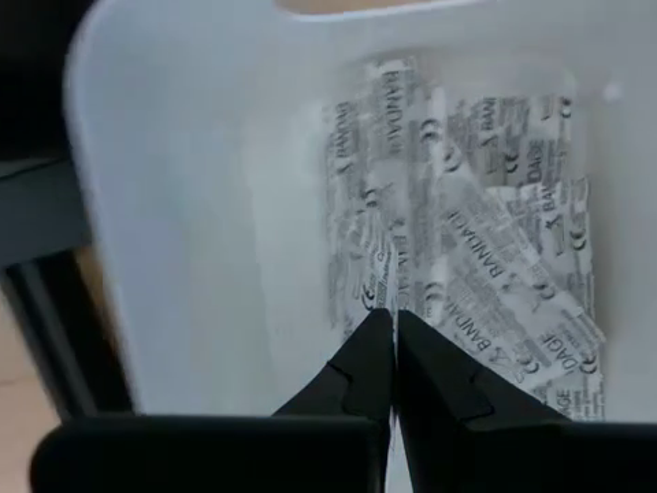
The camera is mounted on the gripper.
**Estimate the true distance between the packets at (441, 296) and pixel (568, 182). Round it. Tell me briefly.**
Straight-line distance, the packets at (441, 296) to pixel (568, 182): 6 cm.

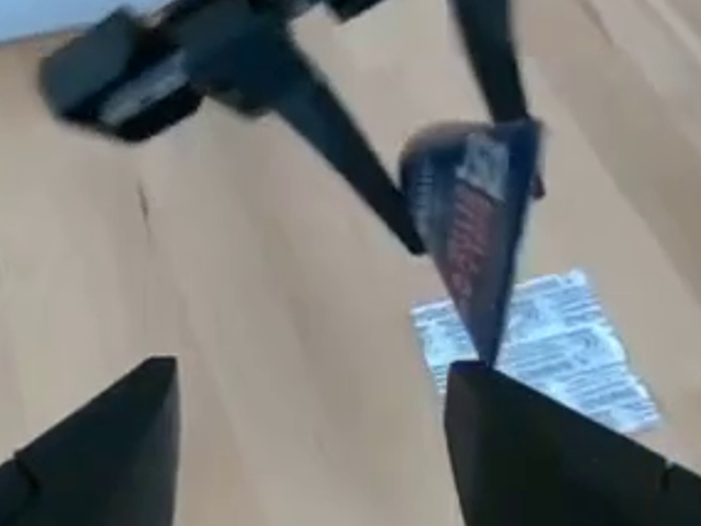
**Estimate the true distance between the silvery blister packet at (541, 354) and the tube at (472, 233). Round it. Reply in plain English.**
Straight-line distance, the silvery blister packet at (541, 354) to the tube at (472, 233): 25 cm.

